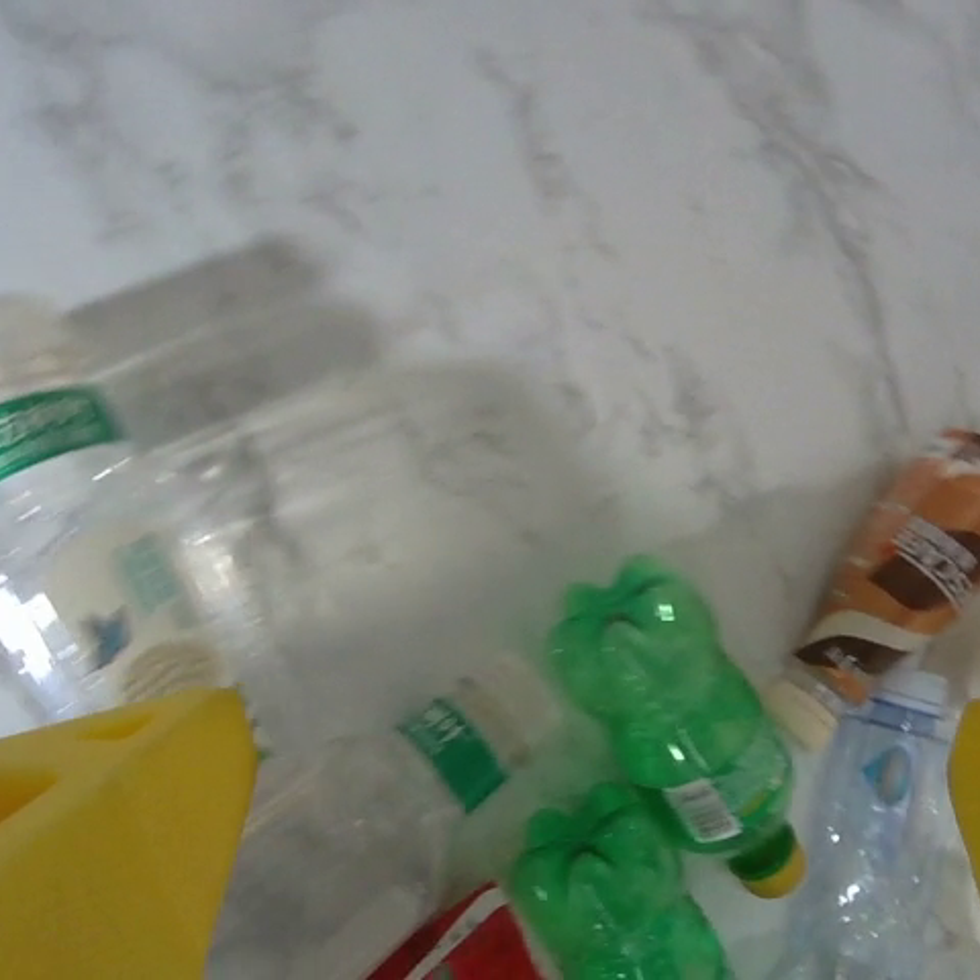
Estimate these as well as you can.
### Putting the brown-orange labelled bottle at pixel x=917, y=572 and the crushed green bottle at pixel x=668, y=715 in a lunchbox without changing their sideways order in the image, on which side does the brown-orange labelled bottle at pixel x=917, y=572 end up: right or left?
right

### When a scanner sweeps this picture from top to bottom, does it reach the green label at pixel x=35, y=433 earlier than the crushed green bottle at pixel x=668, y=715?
yes

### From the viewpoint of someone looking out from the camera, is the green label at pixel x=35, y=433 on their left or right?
left

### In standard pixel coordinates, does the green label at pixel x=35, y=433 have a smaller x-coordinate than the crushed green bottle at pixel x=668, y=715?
yes

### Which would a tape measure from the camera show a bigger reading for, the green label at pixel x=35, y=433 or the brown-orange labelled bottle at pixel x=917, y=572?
the brown-orange labelled bottle

